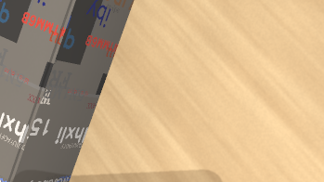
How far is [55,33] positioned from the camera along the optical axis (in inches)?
5.63

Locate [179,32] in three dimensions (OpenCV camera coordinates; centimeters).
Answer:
(0.6, -1.8, 15.6)

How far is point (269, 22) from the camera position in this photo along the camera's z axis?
0.467ft

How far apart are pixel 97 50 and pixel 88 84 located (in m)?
0.011

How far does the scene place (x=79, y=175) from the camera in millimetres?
170

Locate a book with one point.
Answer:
(5, 77)

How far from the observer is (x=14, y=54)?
14.9cm

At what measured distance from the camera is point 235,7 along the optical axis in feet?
0.485

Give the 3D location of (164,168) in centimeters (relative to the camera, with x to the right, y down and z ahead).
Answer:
(0.1, 2.4, 15.5)

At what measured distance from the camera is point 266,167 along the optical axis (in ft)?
0.458

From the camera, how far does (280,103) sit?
0.139 m

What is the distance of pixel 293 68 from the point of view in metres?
0.138
